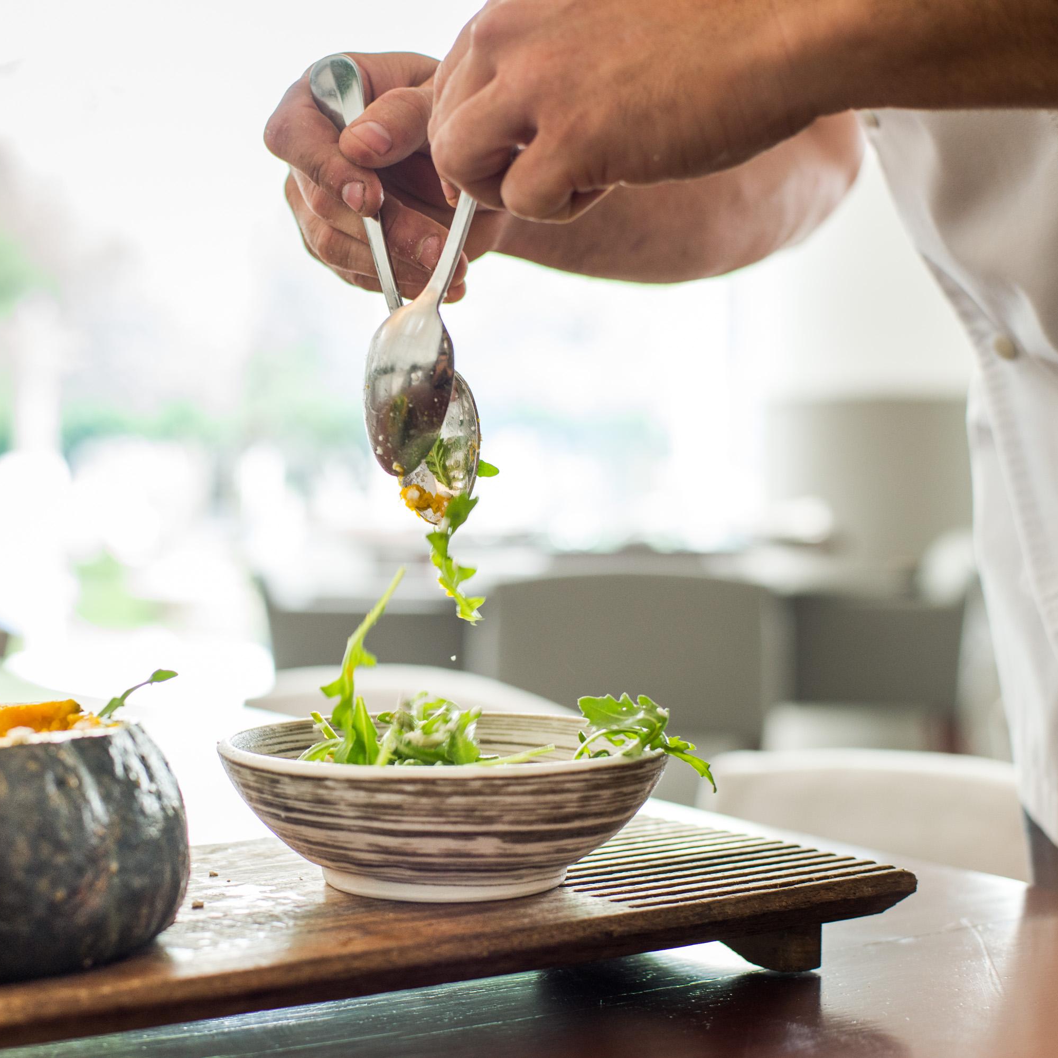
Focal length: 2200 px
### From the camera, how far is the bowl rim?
around 75.5 cm

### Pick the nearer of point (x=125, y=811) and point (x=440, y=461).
point (x=125, y=811)

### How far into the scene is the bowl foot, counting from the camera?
around 77.8 cm

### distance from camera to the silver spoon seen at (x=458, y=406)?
around 88.8 cm

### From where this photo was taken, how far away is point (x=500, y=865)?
around 76.8 cm

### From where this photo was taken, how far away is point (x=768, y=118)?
around 76.3 cm

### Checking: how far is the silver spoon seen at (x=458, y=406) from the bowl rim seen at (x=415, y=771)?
around 18.9 cm

